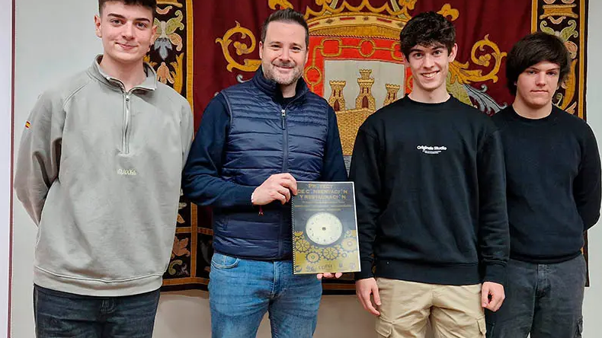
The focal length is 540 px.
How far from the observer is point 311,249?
1.77 metres

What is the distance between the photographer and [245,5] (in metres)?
2.39

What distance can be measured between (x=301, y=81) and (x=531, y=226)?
1007mm

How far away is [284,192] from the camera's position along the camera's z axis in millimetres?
1747

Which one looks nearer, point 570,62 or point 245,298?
point 245,298

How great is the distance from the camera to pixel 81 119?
5.37ft

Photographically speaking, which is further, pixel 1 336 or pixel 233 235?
pixel 1 336

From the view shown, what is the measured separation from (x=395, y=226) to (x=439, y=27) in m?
0.72

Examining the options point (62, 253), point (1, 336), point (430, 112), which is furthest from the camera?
point (1, 336)

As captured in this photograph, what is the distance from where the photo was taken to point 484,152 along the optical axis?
6.24ft

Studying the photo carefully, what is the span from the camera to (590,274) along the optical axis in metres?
2.67

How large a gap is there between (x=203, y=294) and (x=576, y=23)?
2189 millimetres

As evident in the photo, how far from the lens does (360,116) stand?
247cm

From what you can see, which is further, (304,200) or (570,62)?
(570,62)

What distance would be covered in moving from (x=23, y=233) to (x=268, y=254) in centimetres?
121

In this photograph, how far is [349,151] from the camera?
96.6 inches

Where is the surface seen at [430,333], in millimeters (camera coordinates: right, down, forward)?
(637, 809, 2633)

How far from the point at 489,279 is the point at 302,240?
26.5 inches

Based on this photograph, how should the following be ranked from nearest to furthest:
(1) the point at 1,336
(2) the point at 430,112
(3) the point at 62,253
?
(3) the point at 62,253
(2) the point at 430,112
(1) the point at 1,336

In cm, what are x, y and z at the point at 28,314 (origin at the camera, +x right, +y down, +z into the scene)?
(-119, 64, 235)

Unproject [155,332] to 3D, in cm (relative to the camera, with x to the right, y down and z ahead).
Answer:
(-67, 75, 246)

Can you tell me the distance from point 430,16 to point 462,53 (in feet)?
2.20

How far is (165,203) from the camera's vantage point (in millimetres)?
1722
